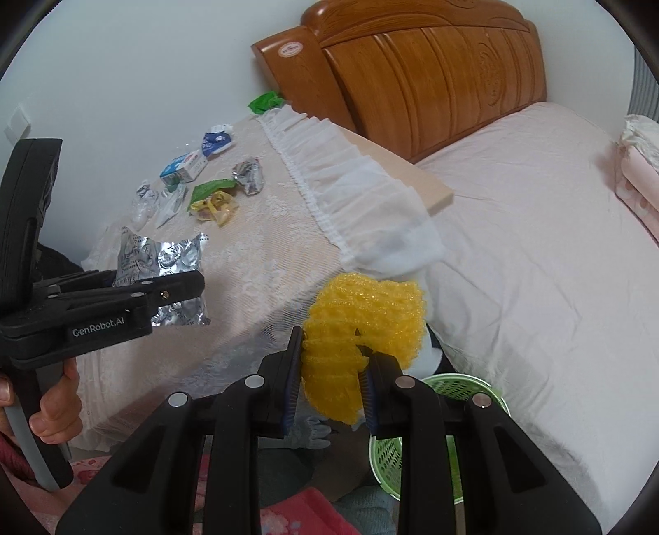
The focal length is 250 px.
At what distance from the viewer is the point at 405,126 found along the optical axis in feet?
2.00

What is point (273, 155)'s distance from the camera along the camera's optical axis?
38.5 cm

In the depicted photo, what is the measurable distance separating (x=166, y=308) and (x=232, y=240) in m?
0.15

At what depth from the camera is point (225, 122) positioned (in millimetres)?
557

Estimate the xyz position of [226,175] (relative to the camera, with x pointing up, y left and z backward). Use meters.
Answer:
(0.172, 0.183, -0.409)

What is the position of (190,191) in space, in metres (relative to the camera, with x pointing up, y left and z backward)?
(0.157, 0.271, -0.432)

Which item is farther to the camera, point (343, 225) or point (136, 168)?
point (136, 168)

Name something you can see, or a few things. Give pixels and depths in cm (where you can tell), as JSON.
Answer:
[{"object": "basket", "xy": [465, 387], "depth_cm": 41.0}, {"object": "yellow foam net", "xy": [367, 312]}, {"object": "blister packs", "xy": [160, 255], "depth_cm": 16.5}]

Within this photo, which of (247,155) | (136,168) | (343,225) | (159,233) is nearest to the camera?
(343,225)

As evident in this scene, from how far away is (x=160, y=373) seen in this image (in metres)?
0.23

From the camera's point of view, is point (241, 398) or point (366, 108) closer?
point (241, 398)

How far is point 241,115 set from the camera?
563 mm

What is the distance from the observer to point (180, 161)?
0.45 metres

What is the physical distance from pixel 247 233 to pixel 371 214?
0.492ft

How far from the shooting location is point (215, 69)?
0.43 m

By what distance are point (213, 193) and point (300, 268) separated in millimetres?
198

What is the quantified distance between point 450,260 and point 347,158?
366 mm

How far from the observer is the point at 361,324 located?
10.6 cm
